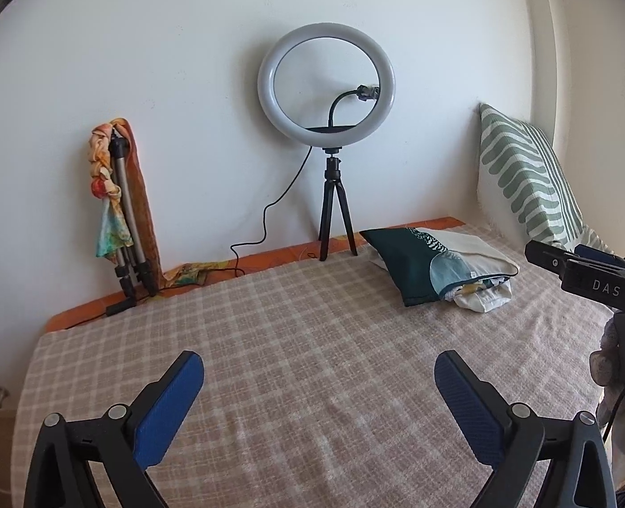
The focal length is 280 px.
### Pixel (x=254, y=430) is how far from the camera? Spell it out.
Two hundred forty-one millimetres

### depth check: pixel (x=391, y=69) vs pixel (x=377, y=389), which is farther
Pixel (x=391, y=69)

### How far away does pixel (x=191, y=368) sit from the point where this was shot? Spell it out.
Eighty-seven millimetres

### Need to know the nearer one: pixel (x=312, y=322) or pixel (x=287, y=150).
Pixel (x=312, y=322)

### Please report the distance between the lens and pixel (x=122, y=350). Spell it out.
Three hundred thirty-seven millimetres

